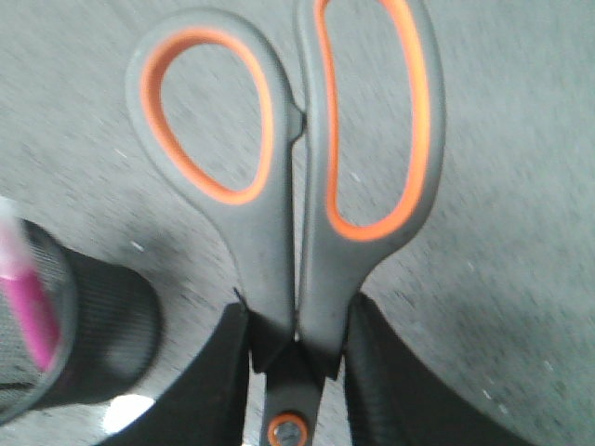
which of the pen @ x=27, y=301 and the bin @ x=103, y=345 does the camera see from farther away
Farther: the bin
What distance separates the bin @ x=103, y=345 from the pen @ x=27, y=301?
4.6 cm or so.
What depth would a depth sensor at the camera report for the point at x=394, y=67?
It's 32.1 cm away.
